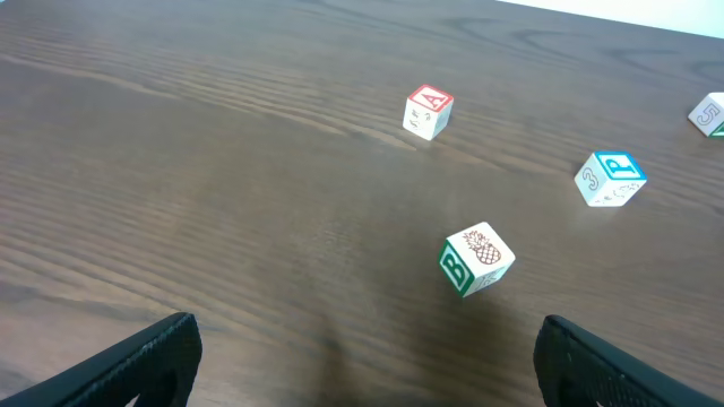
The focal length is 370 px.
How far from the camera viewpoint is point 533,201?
0.925 feet

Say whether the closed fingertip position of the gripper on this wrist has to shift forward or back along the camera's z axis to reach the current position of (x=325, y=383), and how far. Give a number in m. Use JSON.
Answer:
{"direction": "forward", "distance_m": 0.097}

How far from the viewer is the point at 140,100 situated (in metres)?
0.328

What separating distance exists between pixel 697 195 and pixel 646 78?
0.588 ft

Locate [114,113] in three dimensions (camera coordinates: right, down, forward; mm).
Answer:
(-216, -79, 315)

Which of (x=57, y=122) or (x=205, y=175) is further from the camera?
(x=57, y=122)

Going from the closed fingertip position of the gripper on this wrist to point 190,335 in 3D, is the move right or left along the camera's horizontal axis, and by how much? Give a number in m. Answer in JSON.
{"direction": "left", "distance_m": 0.043}

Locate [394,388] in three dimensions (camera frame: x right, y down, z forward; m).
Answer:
(0.015, 0.097, 0.193)

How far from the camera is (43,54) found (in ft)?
1.188

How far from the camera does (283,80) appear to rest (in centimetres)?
35.9

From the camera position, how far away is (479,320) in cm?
22.0

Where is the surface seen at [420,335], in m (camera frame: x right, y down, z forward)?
(0.032, 0.076, 0.212)

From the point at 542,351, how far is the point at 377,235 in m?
0.165

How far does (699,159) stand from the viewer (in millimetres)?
326

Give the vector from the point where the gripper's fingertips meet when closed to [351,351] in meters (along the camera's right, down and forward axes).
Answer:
(-0.007, 0.048, 0.108)

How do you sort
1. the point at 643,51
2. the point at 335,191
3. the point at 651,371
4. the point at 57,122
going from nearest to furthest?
the point at 651,371 < the point at 335,191 < the point at 57,122 < the point at 643,51

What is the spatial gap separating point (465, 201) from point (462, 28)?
0.281m

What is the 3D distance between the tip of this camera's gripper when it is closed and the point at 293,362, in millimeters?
121

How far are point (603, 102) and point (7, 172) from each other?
0.524 m

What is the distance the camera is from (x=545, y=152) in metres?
0.319

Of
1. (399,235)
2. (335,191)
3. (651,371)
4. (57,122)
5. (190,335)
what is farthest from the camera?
(57,122)

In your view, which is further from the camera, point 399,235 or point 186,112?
point 186,112

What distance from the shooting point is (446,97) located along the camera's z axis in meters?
0.306

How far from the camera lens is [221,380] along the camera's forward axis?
190 millimetres

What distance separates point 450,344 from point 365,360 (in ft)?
0.162

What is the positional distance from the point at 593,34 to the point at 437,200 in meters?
0.376

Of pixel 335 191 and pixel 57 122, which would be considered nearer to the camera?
pixel 335 191
